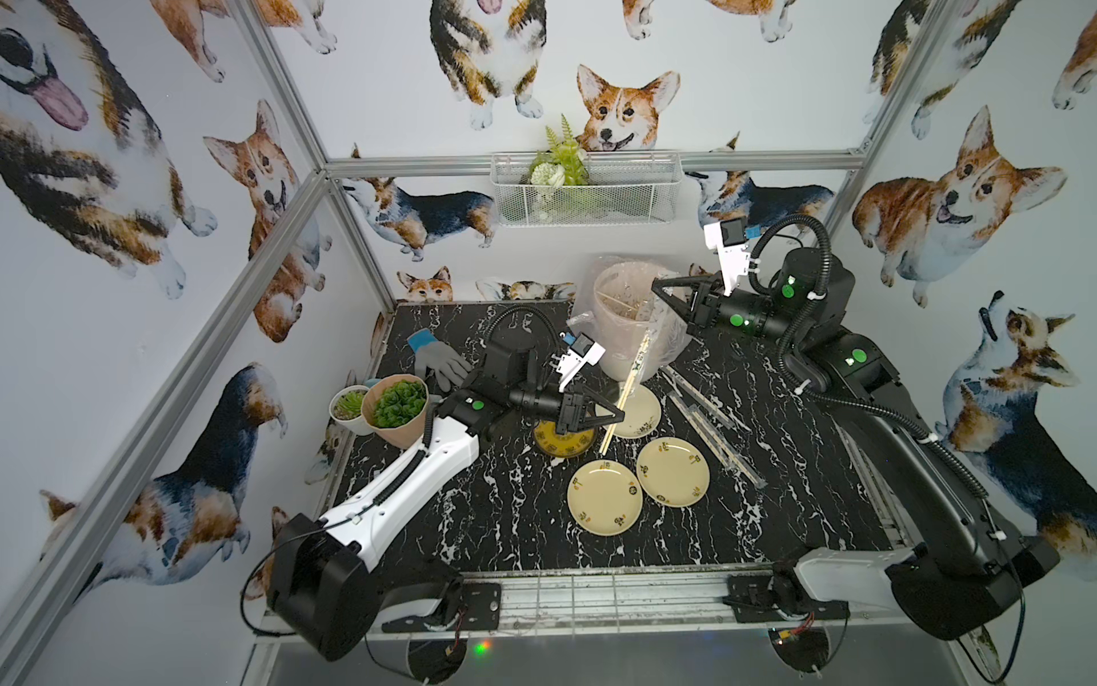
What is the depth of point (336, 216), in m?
1.008
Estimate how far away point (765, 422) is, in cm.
99.2
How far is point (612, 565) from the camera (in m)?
0.802
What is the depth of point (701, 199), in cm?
106.0
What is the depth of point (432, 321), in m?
1.204
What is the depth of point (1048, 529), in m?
0.615
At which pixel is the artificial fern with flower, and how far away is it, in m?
(560, 180), 0.831 m
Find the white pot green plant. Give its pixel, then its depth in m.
(345, 403), 0.895 m
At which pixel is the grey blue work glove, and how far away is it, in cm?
(428, 353), 113.7 cm
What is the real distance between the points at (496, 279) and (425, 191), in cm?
31.9
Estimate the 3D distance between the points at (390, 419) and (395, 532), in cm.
45.5
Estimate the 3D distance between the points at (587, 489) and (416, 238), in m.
0.762
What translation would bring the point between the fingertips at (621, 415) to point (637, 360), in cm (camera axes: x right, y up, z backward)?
2.3, 8.6, 0.9
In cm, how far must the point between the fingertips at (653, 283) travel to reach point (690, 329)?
9.4
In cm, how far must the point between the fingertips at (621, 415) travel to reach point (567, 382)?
10.4
